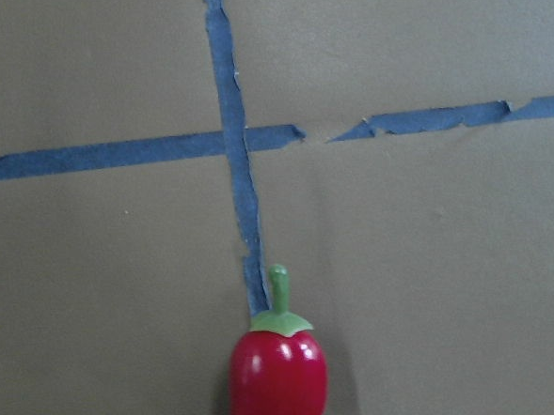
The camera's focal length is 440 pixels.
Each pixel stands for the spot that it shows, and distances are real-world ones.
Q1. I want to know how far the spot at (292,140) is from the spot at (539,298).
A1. Around 4.9in.

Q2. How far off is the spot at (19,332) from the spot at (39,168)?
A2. Around 2.4in.

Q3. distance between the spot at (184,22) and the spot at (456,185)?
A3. Around 5.3in.

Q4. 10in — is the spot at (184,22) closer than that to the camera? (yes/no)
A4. Yes.

